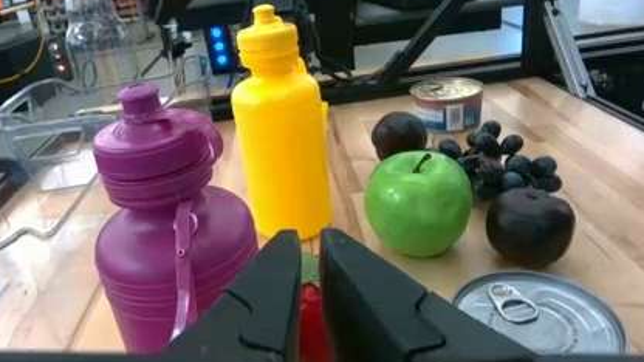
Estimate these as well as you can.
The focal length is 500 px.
Q: The purple bottle at (175, 245) is the target. Which way does the red strawberry at (313, 339) have to move in the image to reach it, right or left?
A: left
Q: Is the purple bottle at (175, 245) to the right of the green apple or to the left of it, in the image?
A: left
Q: Depth from the camera, the yellow bottle at (279, 110) as reference: is the purple bottle at (175, 245) farther or closer?
A: closer
Q: which direction does the green apple need to be dragged to reach the yellow bottle at (279, 110), right or left?
A: left
Q: Can you confirm whether the green apple is narrower than 7.5in? Return a boolean.
A: true
Q: With the gripper fingers opening to 1.3in, is the yellow bottle at (279, 110) too wide to fit between them? Return a boolean.
A: true
Q: If someone dragged the purple bottle at (175, 245) to the green apple, would that drag bring the object closer to the camera or farther from it?
A: farther
